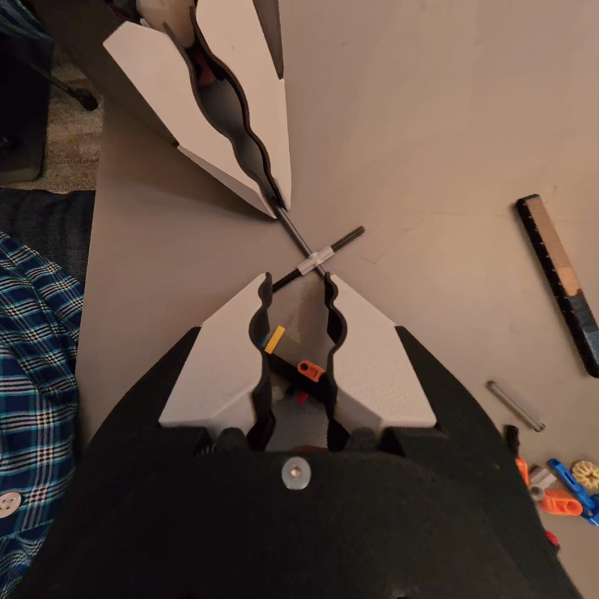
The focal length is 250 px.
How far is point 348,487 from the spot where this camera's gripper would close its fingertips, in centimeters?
11.7

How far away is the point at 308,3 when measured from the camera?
176mm

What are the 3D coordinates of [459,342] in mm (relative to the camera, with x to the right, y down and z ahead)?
(93, 25, 146)

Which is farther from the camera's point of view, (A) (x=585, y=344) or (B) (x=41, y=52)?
(B) (x=41, y=52)

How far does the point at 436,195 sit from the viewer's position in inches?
6.07

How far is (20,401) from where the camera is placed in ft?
0.448

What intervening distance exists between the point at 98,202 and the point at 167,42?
0.136 metres

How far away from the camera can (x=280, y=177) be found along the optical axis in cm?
14.6

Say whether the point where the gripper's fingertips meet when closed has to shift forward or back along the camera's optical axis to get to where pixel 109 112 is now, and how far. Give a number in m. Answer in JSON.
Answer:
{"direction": "forward", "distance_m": 0.043}

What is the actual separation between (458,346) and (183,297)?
0.179 meters

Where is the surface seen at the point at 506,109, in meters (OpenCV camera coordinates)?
(0.124, -0.114, 0.151)

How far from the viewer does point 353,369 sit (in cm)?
7.6

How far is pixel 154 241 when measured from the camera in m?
0.182

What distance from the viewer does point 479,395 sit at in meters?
0.143

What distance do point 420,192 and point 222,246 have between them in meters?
0.132

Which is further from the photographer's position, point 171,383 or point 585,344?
point 585,344

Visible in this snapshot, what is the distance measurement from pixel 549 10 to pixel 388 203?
146mm

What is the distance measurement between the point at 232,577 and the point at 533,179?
0.213m

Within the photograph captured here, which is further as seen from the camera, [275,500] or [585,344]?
[585,344]

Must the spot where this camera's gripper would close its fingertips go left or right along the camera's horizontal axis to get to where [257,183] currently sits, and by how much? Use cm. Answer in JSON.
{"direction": "left", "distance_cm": 2.4}

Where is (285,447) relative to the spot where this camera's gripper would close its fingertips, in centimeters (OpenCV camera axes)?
(-0.9, 10.8, 0.5)

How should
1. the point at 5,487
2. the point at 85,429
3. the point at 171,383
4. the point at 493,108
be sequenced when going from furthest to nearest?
the point at 85,429, the point at 493,108, the point at 5,487, the point at 171,383

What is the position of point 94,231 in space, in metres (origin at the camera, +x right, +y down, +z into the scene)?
(-0.155, -0.052, 0.191)

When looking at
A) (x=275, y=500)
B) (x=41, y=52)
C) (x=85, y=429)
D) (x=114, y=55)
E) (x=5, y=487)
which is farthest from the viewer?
(x=41, y=52)

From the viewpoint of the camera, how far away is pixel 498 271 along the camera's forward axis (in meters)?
0.146

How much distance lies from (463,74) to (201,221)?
0.631 ft

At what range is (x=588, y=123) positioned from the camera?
143mm
